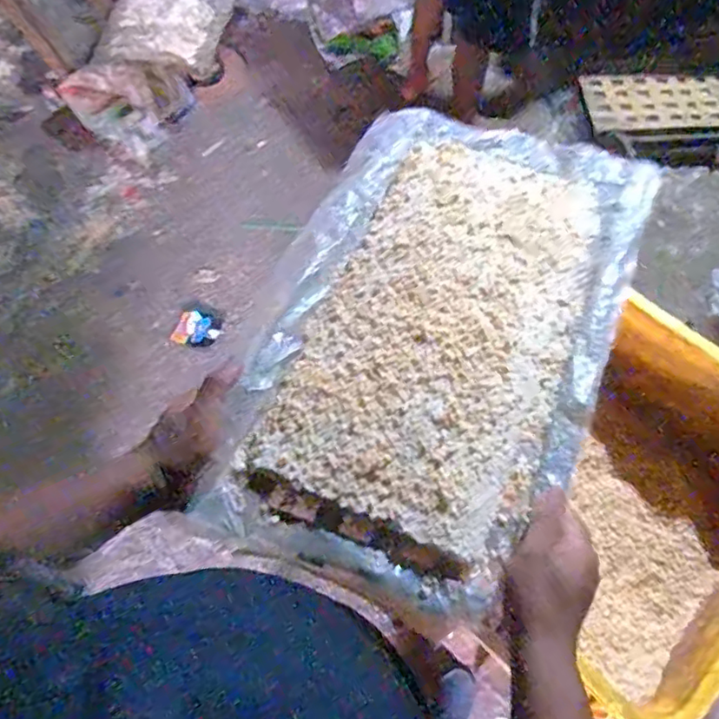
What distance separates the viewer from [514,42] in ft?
6.100

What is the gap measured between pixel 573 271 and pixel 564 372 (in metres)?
0.116

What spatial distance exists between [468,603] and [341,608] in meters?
0.110

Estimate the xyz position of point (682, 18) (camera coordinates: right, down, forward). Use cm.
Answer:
(109.0, -114.7, 190.5)

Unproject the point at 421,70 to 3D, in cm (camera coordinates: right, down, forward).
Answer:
(22.5, -100.3, 206.9)

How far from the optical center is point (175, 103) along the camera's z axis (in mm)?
2003

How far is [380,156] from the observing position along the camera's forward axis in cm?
72.6

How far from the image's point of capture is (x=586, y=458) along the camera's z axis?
752 mm

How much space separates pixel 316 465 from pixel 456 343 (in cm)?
17.1

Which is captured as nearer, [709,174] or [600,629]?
[600,629]

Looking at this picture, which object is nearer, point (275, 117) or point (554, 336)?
point (554, 336)

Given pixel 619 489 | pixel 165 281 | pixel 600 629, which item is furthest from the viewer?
pixel 165 281

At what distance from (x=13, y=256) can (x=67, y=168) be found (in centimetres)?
32.3

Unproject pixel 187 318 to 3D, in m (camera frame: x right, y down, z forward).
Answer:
(-0.463, -0.112, 1.700)

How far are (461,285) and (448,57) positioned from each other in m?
1.684

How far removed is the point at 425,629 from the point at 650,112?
189.7 centimetres

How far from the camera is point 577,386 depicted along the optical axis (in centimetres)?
54.0

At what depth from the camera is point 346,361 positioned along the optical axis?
57.1cm

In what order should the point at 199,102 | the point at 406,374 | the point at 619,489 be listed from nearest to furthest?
the point at 406,374
the point at 619,489
the point at 199,102

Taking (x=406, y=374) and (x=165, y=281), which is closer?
(x=406, y=374)

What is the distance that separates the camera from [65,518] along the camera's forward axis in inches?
20.73

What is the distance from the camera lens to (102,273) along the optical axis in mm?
1796

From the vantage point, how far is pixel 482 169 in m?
0.672
